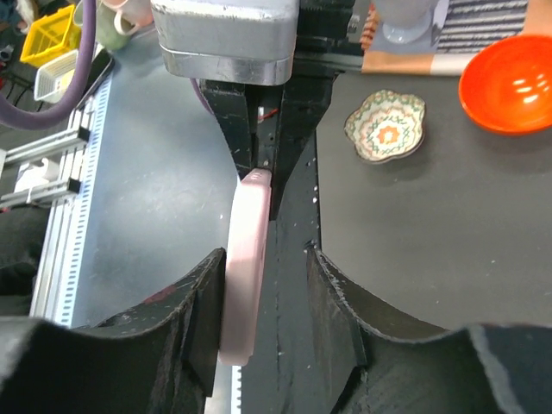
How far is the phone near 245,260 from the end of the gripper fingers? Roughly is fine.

Around 3cm.

